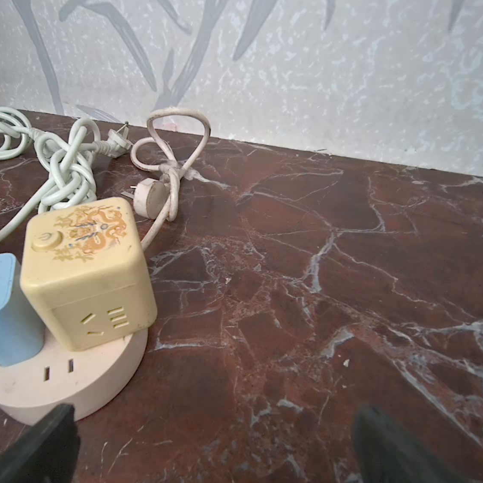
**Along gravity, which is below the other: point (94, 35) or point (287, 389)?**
point (287, 389)

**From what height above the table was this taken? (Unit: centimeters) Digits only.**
18.6

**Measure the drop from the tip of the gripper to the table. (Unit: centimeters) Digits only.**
8.3

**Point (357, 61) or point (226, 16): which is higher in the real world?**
point (226, 16)

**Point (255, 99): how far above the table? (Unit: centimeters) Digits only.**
4.0

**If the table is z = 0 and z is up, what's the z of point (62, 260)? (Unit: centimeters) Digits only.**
8.7

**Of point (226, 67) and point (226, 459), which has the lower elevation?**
point (226, 459)

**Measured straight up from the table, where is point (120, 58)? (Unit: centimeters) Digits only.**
7.6

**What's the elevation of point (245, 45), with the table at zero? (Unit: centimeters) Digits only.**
10.0

